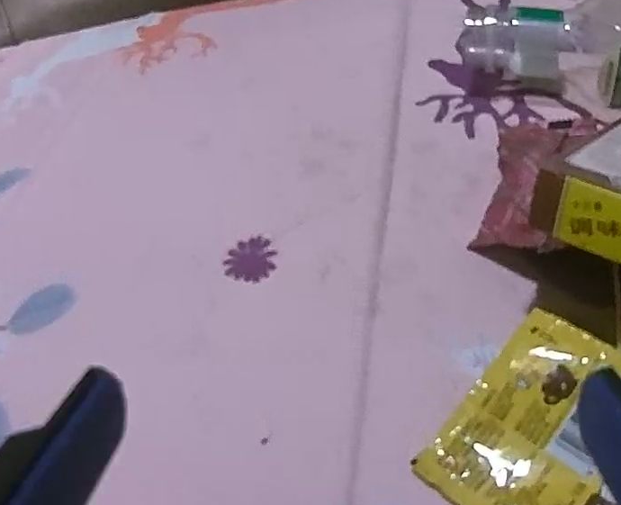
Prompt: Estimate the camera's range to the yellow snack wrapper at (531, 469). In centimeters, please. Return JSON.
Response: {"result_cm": 17}

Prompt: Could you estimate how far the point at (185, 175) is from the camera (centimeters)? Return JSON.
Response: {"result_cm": 30}

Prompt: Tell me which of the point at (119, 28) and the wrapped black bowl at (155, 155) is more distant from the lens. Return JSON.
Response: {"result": null}

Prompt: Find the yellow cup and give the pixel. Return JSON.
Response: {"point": null}

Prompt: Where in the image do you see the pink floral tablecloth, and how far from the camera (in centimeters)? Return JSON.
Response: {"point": [250, 162], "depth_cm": 30}

